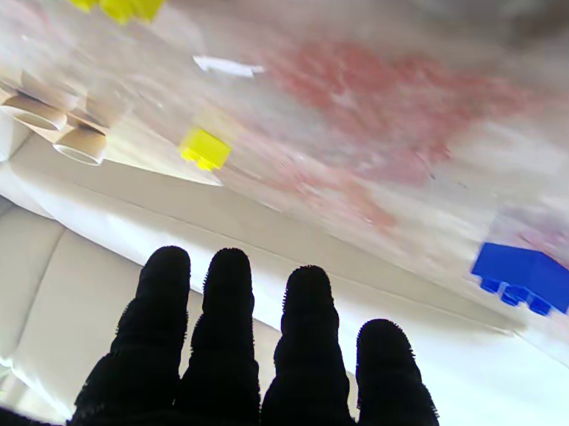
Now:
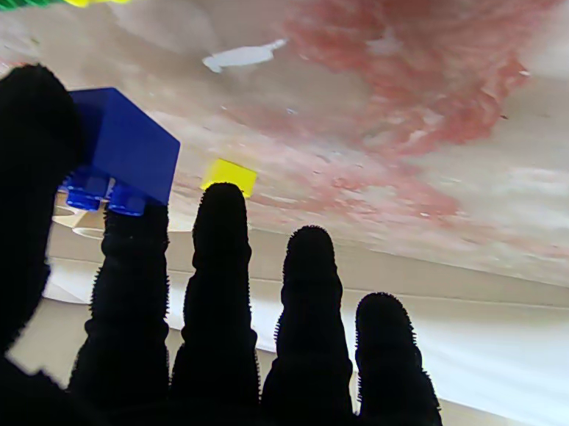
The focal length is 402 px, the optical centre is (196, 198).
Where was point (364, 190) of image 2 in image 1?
[320, 189]
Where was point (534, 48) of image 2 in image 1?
[457, 141]
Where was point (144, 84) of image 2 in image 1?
[139, 55]
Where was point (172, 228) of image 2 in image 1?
[149, 168]
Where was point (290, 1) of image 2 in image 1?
[271, 46]
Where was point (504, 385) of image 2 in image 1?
hidden
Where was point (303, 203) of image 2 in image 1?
[269, 182]
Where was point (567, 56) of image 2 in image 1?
[481, 154]
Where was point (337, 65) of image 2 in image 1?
[306, 100]
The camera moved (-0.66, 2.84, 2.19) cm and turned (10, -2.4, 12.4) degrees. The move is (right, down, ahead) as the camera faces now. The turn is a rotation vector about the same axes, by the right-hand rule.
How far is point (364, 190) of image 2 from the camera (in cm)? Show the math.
Match in image 1: (320, 189)
Lens distortion: small
Corrected for the turn = (320, 189) rotated by (-10, 2.4, -12.4) degrees = (342, 230)
Parallax in y = 230 - 190 = 40 px
Pixels from centre = 230 - 198 = 32 px
Depth = (focal length * move down - pixels from centre * move ahead) / parallax = (402 * 2.84 - 32 * 2.19) / 40 = (1141.68 - 70.08) / 40 = 1071.6 / 40 = 26.8 cm
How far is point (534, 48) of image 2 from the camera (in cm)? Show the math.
Match in image 1: (457, 141)
Lens distortion: small
Corrected for the turn = (457, 141) rotated by (-10, 2.4, -12.4) degrees = (464, 154)
Parallax in y = 154 - 48 = 106 px
Pixels from centre = 154 - 198 = -44 px
Depth = (focal length * move down - pixels from centre * move ahead) / parallax = (402 * 2.84 - (-44) * 2.19) / 106 = (1141.68 - (-96.36)) / 106 = 1238.04 / 106 = 11.7 cm
